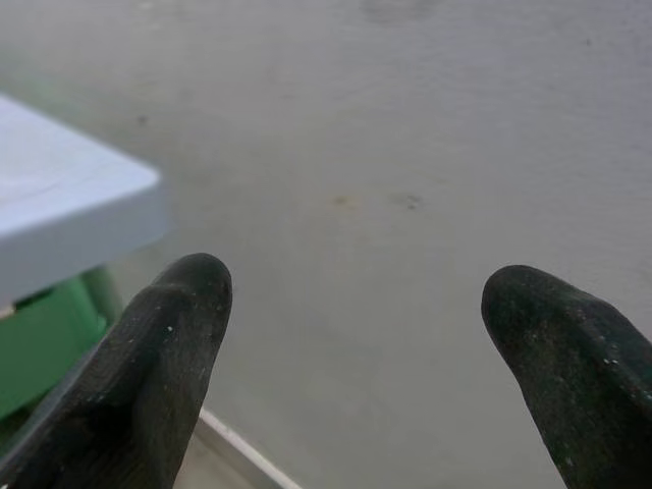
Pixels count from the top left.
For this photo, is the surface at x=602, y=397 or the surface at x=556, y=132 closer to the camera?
the surface at x=602, y=397
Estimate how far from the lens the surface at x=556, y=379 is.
roughly 7.5 centimetres
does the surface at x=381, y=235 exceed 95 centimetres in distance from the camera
no
